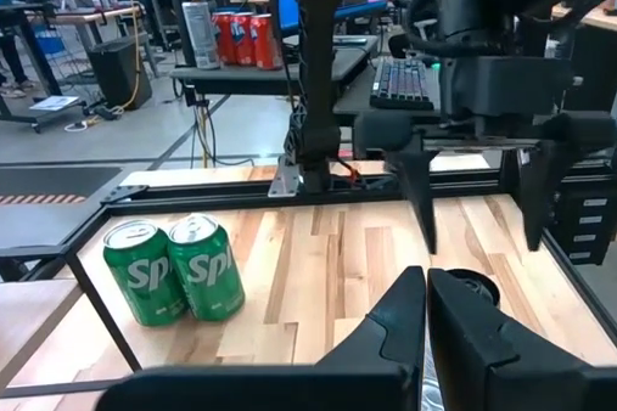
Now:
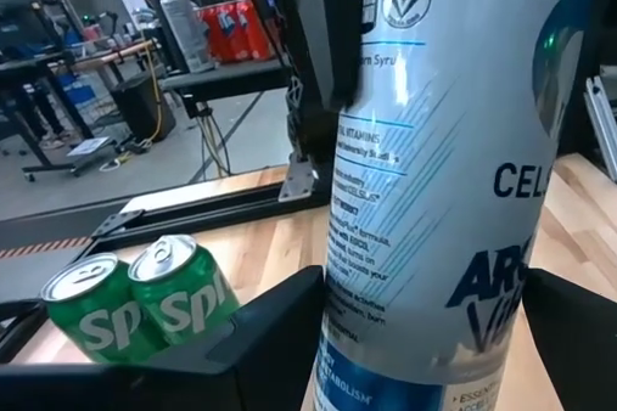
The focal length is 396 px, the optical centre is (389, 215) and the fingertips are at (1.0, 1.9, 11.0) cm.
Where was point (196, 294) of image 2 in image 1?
[214, 258]
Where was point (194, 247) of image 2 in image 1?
[216, 225]
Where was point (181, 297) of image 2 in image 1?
[204, 258]
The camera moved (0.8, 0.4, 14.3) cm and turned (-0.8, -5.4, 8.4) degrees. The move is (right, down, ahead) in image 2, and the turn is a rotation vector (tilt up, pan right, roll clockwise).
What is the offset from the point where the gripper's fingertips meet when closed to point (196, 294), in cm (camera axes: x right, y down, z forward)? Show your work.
In image 1: (214, 258)
Lens distortion: small
With the camera's turn undone = (214, 258) rotated by (0.8, 5.4, -8.4) degrees = (264, 273)
Shift in x = 264 − 196 = 68 px
Pixels from centre = 264 − 389 = -125 px
Depth = (focal length × move right − pixels from centre × move ahead) / shift = (396 × 0.8 − (-125) × 14.3) / 68 = (316.8 − (-1787.5)) / 68 = 2104.3 / 68 = 30.9 cm
Right of the camera = (x − centre x) × depth / focal length = (196 − 389) × 30.9 / 396 = -15.1 cm
Down from the camera = (y − centre y) × depth / focal length = (294 − 215) × 30.9 / 396 = 6.2 cm
From the fingertips = (right, down, depth) − fingertips = (-15.1, 6.2, 30.9) − (1.0, 1.9, 11.0) = (-16.1, 4.3, 19.9) cm
Between the fingers? no
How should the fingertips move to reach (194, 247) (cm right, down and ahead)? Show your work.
In image 1: (216, 225)
Lens distortion: small
With the camera's turn undone = (216, 225) rotated by (0.8, 5.4, -8.4) degrees = (262, 241)
Shift in x = 262 − 194 = 68 px
Pixels from centre = 262 − 389 = -127 px
Depth = (focal length × move right − pixels from centre × move ahead) / shift = (396 × 0.8 − (-127) × 14.3) / 68 = (316.8 − (-1816.1)) / 68 = 2132.9 / 68 = 31.4 cm
Right of the camera ≈ -15.7 cm
Down from the camera ≈ 2.6 cm
From the fingertips = (right, down, depth) − fingertips = (-15.7, 2.6, 31.4) − (1.0, 1.9, 11.0) = (-16.7, 0.7, 20.4) cm
Between the fingers? no
